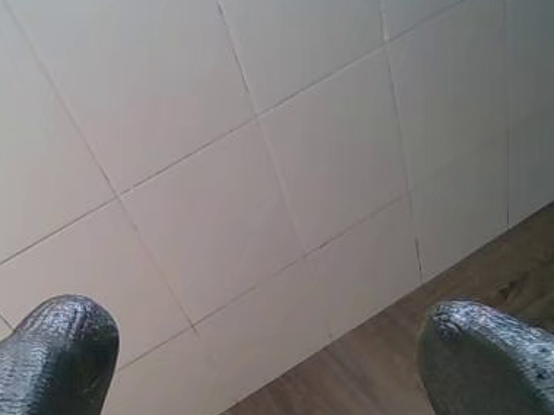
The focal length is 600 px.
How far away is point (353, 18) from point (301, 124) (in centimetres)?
13.9

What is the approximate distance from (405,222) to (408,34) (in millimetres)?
291

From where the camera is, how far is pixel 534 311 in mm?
937

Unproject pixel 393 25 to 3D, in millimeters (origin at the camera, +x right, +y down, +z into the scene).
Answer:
(144, -225, 770)

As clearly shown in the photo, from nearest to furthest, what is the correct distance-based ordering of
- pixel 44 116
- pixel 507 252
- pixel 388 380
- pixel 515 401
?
pixel 515 401, pixel 44 116, pixel 388 380, pixel 507 252

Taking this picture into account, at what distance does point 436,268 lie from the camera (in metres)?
1.034

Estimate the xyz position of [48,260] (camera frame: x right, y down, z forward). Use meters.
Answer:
(-0.271, 0.063, 0.683)

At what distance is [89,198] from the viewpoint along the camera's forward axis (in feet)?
2.212

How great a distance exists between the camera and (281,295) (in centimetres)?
88.7

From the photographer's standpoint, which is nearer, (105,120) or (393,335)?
(105,120)

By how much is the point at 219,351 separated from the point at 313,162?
315 mm

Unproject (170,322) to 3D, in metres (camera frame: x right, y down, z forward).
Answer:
(-0.150, 0.161, 0.812)

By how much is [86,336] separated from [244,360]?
0.854 meters

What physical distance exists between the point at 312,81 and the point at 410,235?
0.339 metres

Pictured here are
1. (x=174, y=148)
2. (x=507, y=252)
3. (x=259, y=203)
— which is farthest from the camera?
(x=507, y=252)

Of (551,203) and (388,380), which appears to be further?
(551,203)

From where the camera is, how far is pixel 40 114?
605 millimetres

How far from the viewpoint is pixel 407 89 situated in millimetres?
827

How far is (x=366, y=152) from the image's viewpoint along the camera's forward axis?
0.842 m

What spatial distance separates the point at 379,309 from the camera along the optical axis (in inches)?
39.76

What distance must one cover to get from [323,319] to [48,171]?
50.6 centimetres

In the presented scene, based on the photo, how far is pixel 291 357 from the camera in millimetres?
960

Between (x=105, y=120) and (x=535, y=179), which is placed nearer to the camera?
(x=105, y=120)
